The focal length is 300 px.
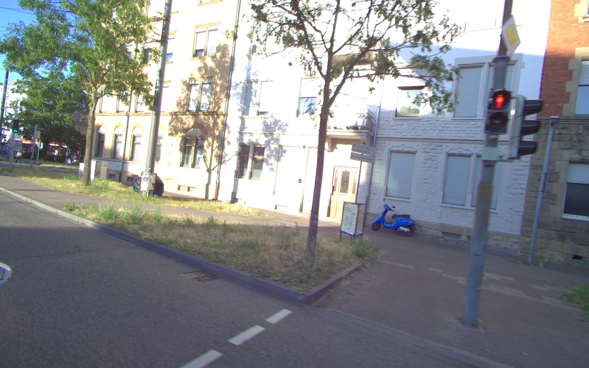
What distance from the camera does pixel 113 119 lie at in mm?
23926

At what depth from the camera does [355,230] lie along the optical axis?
8.51 m

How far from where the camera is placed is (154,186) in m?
14.5

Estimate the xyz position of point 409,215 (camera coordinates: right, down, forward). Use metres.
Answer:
(4.74, 0.94, 12.60)

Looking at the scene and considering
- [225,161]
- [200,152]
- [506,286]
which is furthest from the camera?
[200,152]

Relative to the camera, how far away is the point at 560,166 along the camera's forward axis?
1088cm

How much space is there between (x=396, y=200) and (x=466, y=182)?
112 inches

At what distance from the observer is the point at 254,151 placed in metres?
17.6

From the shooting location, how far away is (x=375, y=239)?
35.7 feet

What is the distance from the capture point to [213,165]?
61.1 ft

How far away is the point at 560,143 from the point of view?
35.7ft

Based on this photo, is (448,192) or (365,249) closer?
(365,249)

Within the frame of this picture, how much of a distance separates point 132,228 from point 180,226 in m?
1.23

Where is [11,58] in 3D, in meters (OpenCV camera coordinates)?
(-10.98, -4.95, 11.68)

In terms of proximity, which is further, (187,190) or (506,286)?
(187,190)

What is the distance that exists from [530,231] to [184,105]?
1951cm

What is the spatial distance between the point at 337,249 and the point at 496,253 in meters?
7.29

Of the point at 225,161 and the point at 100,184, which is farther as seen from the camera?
the point at 225,161

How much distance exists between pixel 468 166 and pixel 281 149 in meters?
9.04

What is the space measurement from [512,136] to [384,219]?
29.8 feet

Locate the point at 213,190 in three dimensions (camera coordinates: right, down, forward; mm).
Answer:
(-4953, -107, 18348)

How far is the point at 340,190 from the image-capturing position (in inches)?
591

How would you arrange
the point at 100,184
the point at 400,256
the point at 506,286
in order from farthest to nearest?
the point at 100,184 > the point at 400,256 > the point at 506,286
